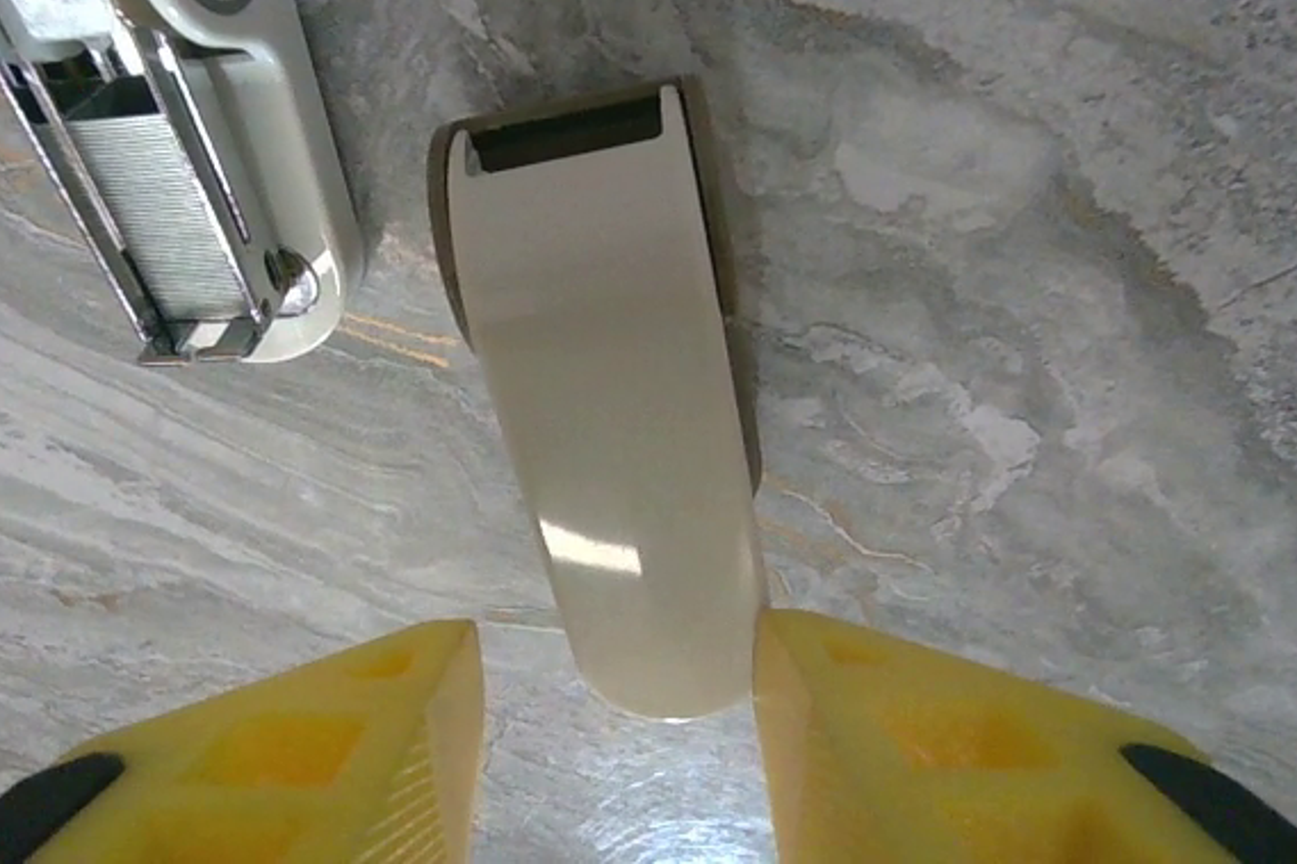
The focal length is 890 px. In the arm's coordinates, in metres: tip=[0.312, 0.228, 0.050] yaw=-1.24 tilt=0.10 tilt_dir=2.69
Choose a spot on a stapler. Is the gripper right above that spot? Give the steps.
Stapler: at (577, 224)
Spot straight below the gripper: (619, 650)
Error right in the picture ≈ -0.003 m
Error up in the picture ≈ 0.046 m
Picture right, in the arm's axes = (cos(yaw), sin(yaw)) = (cos(-1.24), sin(-1.24)) = (0.325, -0.946)
Picture up, in the arm's axes = (-sin(yaw), cos(yaw)) = (0.946, 0.325)
Move = error right * picture right + error up * picture up = -0.003 * (0.325, -0.946) + 0.046 * (0.946, 0.325) = (0.043, 0.018) m
Target = tip + move = (0.312, 0.228) + (0.043, 0.018) = (0.355, 0.246) m
Length of the move = sqrt(0.043^2 + 0.018^2) = 0.047 m
Lined up (within 0.02 m)? 0.047 >= 0.02, so no
